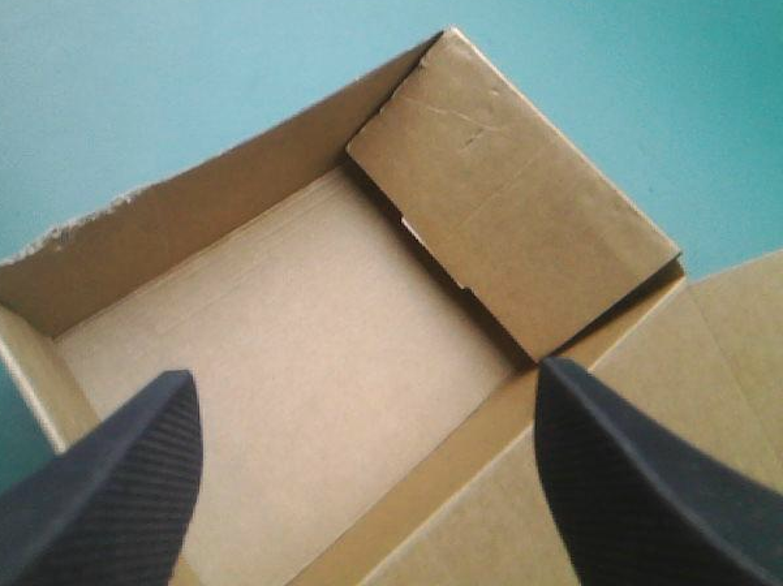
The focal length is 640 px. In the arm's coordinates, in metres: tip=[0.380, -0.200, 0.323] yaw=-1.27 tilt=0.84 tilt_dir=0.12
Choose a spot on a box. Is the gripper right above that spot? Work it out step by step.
Box: at (361, 279)
Spot straight below the gripper: (274, 513)
Error right in the picture: about 0.049 m
Error up in the picture: about 0.134 m
Picture right, in the arm's axes = (cos(yaw), sin(yaw)) = (cos(-1.27), sin(-1.27)) = (0.296, -0.955)
Picture up, in the arm's axes = (-sin(yaw), cos(yaw)) = (0.955, 0.296)
Move = error right * picture right + error up * picture up = 0.049 * (0.296, -0.955) + 0.134 * (0.955, 0.296) = (0.142, -0.007) m
Goal = tip + move = (0.380, -0.200) + (0.142, -0.007) = (0.522, -0.207) m
Distance to move = sqrt(0.142^2 + (-0.007)^2) = 0.142 m
Lined up (within 0.02 m)? 0.142 >= 0.02, so no
